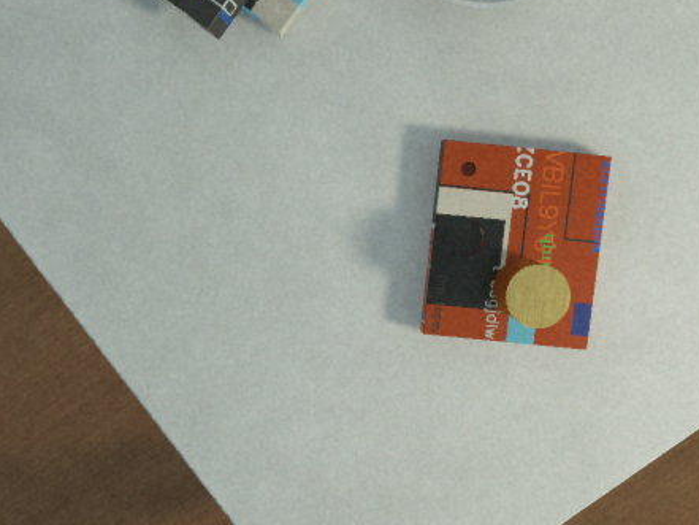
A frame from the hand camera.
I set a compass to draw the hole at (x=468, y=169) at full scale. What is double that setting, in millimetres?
9 millimeters
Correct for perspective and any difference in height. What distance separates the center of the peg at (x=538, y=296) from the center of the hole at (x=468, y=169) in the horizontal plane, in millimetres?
81 millimeters
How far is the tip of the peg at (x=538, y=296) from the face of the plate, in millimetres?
32 millimeters
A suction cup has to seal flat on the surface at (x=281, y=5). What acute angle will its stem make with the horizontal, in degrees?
90°
